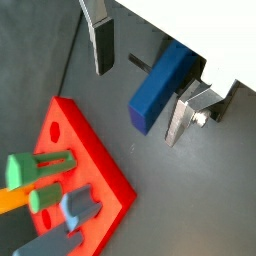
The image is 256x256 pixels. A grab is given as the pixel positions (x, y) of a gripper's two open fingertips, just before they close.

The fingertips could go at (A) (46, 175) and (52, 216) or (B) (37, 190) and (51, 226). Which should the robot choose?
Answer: A

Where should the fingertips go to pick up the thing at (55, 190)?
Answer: [[46, 178], [51, 213]]

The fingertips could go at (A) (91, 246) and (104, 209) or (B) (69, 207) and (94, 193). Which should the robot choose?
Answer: B

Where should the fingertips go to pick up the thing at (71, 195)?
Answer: [[75, 186], [91, 225]]

